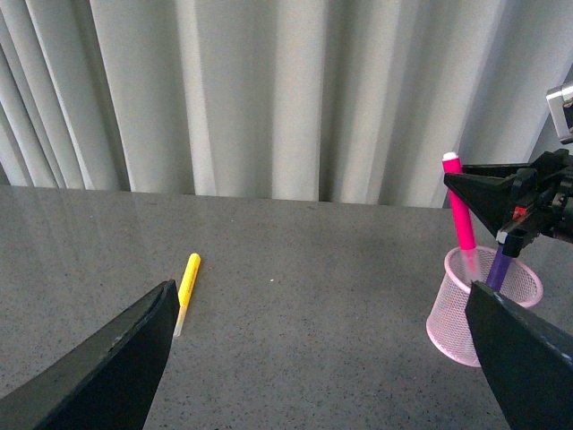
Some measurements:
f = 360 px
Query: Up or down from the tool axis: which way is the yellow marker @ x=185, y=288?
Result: Down.
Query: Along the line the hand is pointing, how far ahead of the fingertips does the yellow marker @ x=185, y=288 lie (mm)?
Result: 262 millimetres.
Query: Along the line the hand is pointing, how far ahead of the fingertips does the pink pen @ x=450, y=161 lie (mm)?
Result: 217 millimetres.
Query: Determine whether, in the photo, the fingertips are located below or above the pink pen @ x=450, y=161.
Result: Below.
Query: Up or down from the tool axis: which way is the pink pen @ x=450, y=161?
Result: Down.
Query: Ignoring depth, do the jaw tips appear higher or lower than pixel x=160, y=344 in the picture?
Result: Higher.
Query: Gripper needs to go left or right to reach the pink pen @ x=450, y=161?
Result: Right.
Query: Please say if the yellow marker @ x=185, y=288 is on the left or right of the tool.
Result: Left.
